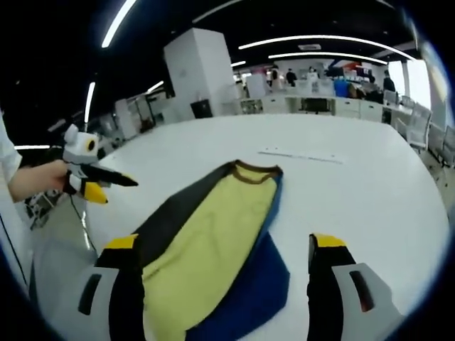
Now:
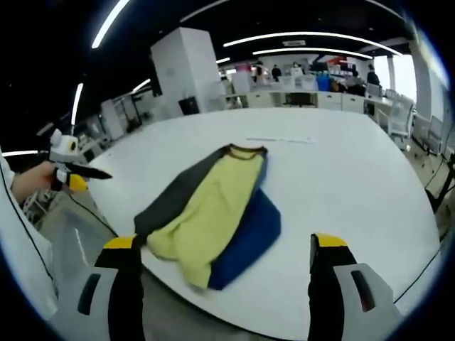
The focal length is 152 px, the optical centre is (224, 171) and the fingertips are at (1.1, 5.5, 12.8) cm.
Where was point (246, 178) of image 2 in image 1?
[251, 213]
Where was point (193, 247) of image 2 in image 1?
[171, 305]
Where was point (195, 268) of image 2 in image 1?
[170, 334]
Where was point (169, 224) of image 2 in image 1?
[148, 265]
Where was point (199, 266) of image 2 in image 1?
[175, 332]
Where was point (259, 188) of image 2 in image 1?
[267, 231]
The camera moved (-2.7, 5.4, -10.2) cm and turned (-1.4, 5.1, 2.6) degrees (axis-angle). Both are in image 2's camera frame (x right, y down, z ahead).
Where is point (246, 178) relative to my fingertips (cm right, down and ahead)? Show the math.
Same point in image 1: (251, 213)
Lens distortion: small
Without the rotation = (251, 213) rotated by (1.4, -5.1, -2.6) degrees = (239, 208)
Parallax in y = 208 − 178 = 30 px
Pixels from centre = 208 − 171 = 37 px
Depth = (focal length × move down − pixels from centre × move ahead) / parallax = (152 × 5.4 − 37 × (-10.2)) / 30 = (820.8 − (-377.4)) / 30 = 1198.2 / 30 = 39.9 cm
Right of the camera ≈ 5.7 cm
Down from the camera ≈ 2.0 cm
Offset = (right, down, depth) − fingertips = (5.7, 2.0, 39.9) − (1.1, 5.5, 12.8) = (4.6, -3.5, 27.1) cm
Would the fingertips close on that exact spot? no
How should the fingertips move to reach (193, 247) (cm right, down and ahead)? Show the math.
Same point in image 1: (171, 305)
Lens distortion: too large to triangulate
Depth ≈ 23.8 cm
Right of the camera ≈ -5.5 cm
Down from the camera ≈ 13.4 cm
Offset = (right, down, depth) − fingertips = (-5.5, 13.4, 23.8) − (1.1, 5.5, 12.8) = (-6.6, 7.9, 11.0) cm
Would the fingertips close on that exact spot? no
